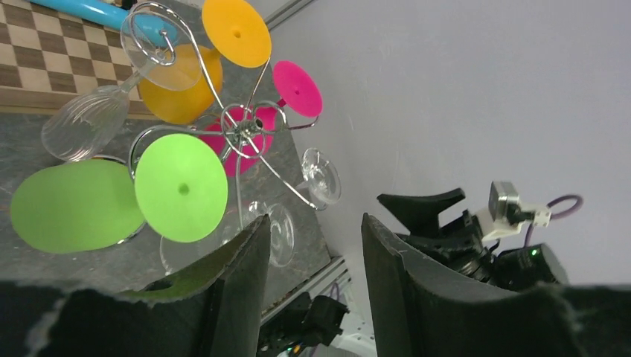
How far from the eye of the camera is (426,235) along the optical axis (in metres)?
0.47

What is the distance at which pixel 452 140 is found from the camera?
2.509ft

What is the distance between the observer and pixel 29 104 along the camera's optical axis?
16.63 inches

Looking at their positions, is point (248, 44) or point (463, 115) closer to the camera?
point (248, 44)

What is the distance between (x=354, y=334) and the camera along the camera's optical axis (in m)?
0.62

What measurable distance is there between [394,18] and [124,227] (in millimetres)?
757

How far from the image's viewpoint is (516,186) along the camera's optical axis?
71.5cm

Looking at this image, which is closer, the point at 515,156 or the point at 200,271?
the point at 200,271

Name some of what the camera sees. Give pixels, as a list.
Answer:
- ribbed clear wine glass (85,123)
- pink wine glass (298,88)
- orange wine glass (235,31)

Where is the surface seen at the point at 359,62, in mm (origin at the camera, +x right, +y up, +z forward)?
(102, 308, 846)

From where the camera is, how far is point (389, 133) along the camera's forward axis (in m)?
0.84

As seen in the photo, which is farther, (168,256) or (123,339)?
(168,256)

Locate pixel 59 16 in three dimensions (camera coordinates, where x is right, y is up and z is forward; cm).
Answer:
(-39.1, 24.4, 47.8)

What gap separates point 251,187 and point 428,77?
0.49 m

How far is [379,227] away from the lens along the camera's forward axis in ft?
0.40

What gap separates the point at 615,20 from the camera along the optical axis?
0.59 meters

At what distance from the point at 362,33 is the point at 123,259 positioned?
72.9 centimetres

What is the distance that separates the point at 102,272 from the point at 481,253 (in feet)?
1.72
